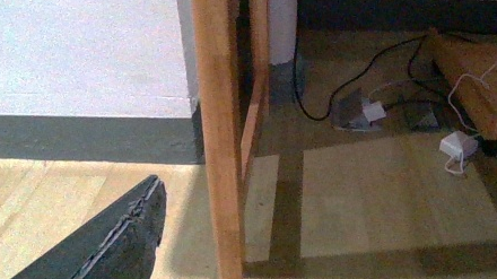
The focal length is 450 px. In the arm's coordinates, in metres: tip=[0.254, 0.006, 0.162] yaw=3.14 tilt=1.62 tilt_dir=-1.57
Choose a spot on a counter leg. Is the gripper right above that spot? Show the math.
Counter leg: pixel (214, 50)
Going straight down, the gripper lands: below the image
Error right in the image ~ -0.096 m
Error up in the image ~ 0.351 m
Image right, in the arm's axes = (cos(yaw), sin(yaw)) = (cos(3.14), sin(3.14)) = (-1.000, 0.002)
Image up, in the arm's axes = (-sin(yaw), cos(yaw)) = (-0.002, -1.000)
Move = error right * image right + error up * image up = -0.096 * (-1.000, 0.002) + 0.351 * (-0.002, -1.000) = (0.095, -0.351) m
Target = tip + move = (0.254, 0.006) + (0.095, -0.351) = (0.349, -0.345) m
Distance to move = sqrt(0.095**2 + (-0.351)**2) = 0.364 m
Lined up (within 0.02 m)? 0.364 >= 0.02, so no
